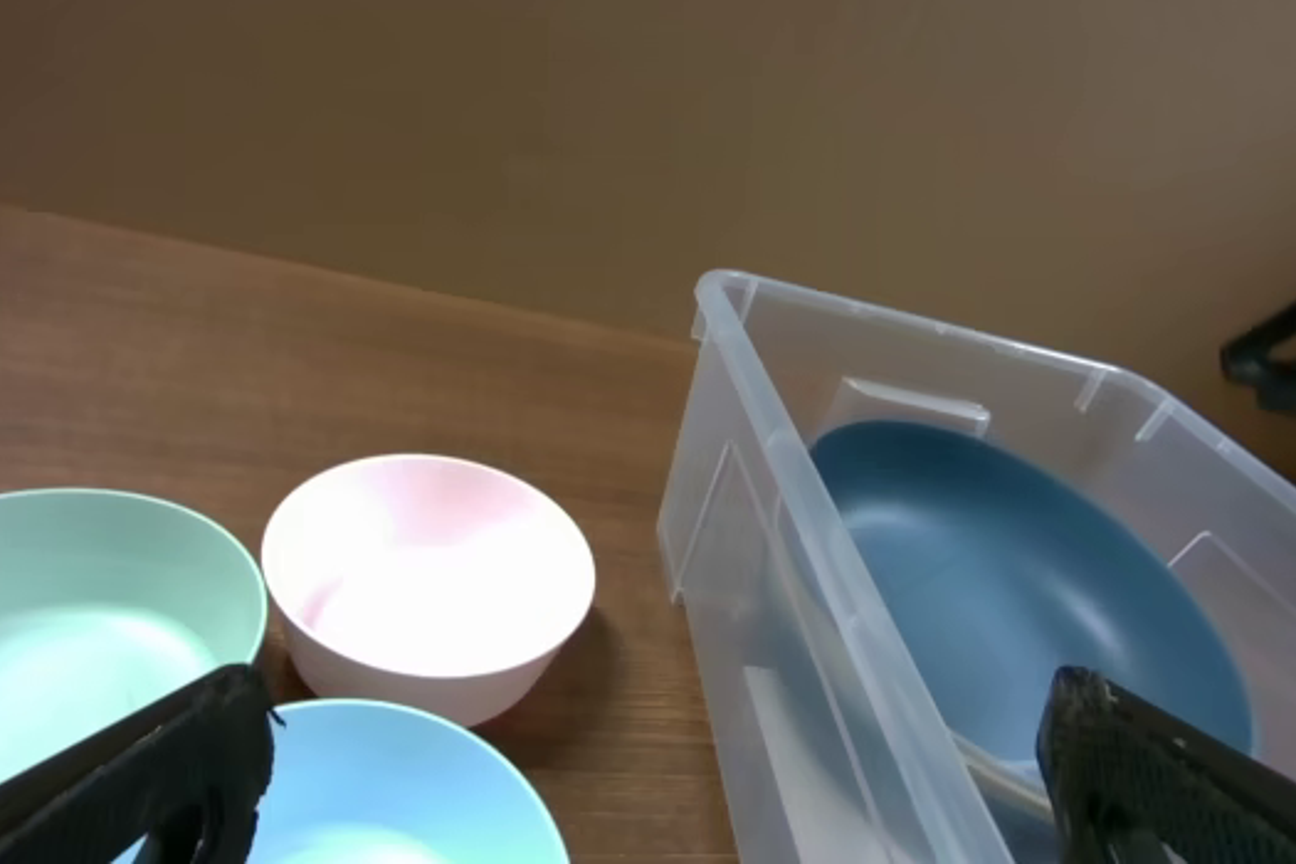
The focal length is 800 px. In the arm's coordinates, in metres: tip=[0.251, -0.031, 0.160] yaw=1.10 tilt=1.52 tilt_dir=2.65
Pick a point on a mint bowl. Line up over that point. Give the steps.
Mint bowl: pixel (40, 620)
Spot straight below the gripper: below the picture
Error right in the picture ≈ -0.169 m
Error up in the picture ≈ 0.137 m
Picture right, in the arm's axes = (cos(yaw), sin(yaw)) = (cos(1.10), sin(1.10)) = (0.454, 0.891)
Picture up, in the arm's axes = (-sin(yaw), cos(yaw)) = (-0.891, 0.454)
Move = error right × picture right + error up × picture up = -0.169 × (0.454, 0.891) + 0.137 × (-0.891, 0.454) = (-0.199, -0.088) m
New position = tip + move = (0.251, -0.031) + (-0.199, -0.088) = (0.052, -0.119) m
Distance to move = √((-0.199)² + (-0.088)²) = 0.218 m
Lined up to begin with (within 0.02 m)? 0.218 ≥ 0.02, so no
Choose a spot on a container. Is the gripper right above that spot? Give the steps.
Container: pixel (783, 544)
Spot straight below the gripper: below the picture
Error right in the picture ≈ 0.062 m
Error up in the picture ≈ 0.135 m
Picture right, in the arm's axes = (cos(yaw), sin(yaw)) = (cos(1.10), sin(1.10)) = (0.454, 0.891)
Picture up, in the arm's axes = (-sin(yaw), cos(yaw)) = (-0.891, 0.454)
Move = error right × picture right + error up × picture up = 0.062 × (0.454, 0.891) + 0.135 × (-0.891, 0.454) = (-0.092, 0.117) m
New position = tip + move = (0.251, -0.031) + (-0.092, 0.117) = (0.159, 0.086) m
Distance to move = √((-0.092)² + 0.117²) = 0.149 m
Lined up (within 0.02 m)? 0.149 ≥ 0.02, so no
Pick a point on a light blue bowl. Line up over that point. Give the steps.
Light blue bowl: pixel (403, 791)
Spot straight below the gripper: below the picture
Error right in the picture ≈ -0.033 m
Error up in the picture ≈ 0.087 m
Picture right, in the arm's axes = (cos(yaw), sin(yaw)) = (cos(1.10), sin(1.10)) = (0.454, 0.891)
Picture up, in the arm's axes = (-sin(yaw), cos(yaw)) = (-0.891, 0.454)
Move = error right × picture right + error up × picture up = -0.033 × (0.454, 0.891) + 0.087 × (-0.891, 0.454) = (-0.092, 0.010) m
New position = tip + move = (0.251, -0.031) + (-0.092, 0.010) = (0.159, -0.021) m
Distance to move = √((-0.092)² + 0.010²) = 0.093 m
Lined up to begin with (within 0.02 m)? 0.093 ≥ 0.02, so no
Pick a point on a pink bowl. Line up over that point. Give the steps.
Pink bowl: pixel (425, 581)
Spot straight below the gripper: below the picture
Error right in the picture ≈ -0.051 m
Error up in the picture ≈ 0.197 m
Picture right, in the arm's axes = (cos(yaw), sin(yaw)) = (cos(1.10), sin(1.10)) = (0.454, 0.891)
Picture up, in the arm's axes = (-sin(yaw), cos(yaw)) = (-0.891, 0.454)
Move = error right × picture right + error up × picture up = -0.051 × (0.454, 0.891) + 0.197 × (-0.891, 0.454) = (-0.199, 0.044) m
New position = tip + move = (0.251, -0.031) + (-0.199, 0.044) = (0.052, 0.013) m
Distance to move = √((-0.199)² + 0.044²) = 0.204 m
Lined up to begin with (within 0.02 m)? 0.204 ≥ 0.02, so no
